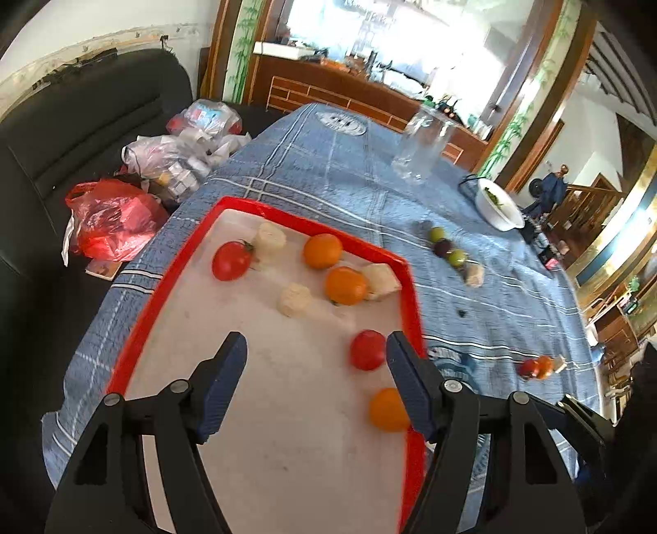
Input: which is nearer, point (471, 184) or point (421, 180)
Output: Point (421, 180).
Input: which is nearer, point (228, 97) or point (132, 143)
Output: Point (132, 143).
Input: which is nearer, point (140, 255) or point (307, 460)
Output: Point (307, 460).
